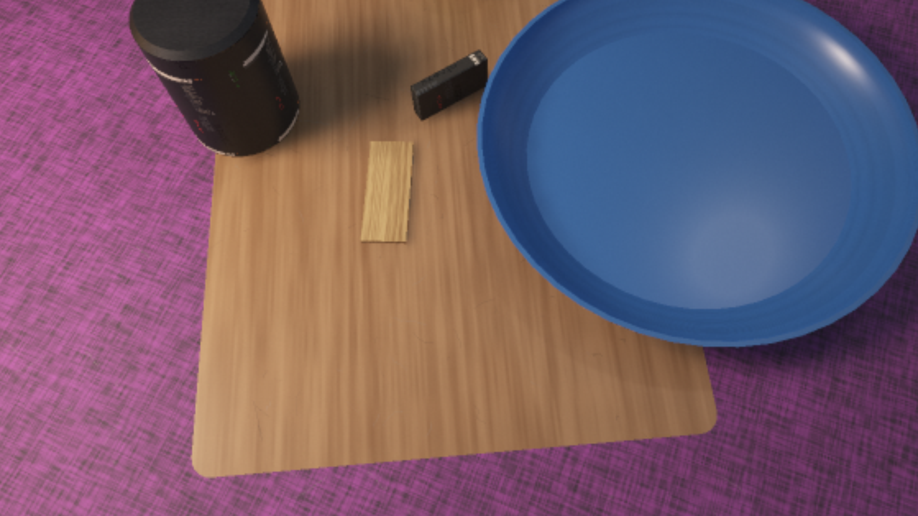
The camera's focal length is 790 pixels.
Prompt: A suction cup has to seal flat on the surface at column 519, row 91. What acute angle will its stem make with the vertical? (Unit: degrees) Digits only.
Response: 39

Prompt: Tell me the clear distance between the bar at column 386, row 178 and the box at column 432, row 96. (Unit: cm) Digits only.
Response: 1.8

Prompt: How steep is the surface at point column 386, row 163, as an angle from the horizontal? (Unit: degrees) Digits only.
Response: 0

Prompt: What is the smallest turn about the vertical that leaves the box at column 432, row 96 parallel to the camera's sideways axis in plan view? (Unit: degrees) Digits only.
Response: 32

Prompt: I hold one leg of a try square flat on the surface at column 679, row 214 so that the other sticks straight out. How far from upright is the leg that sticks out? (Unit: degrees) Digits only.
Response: 0

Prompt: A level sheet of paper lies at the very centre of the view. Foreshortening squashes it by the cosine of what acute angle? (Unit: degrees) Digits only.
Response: 24

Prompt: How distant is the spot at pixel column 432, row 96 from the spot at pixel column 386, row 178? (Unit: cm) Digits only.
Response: 6.2

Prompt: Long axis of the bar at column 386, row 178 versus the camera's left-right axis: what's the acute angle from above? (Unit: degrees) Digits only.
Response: 88

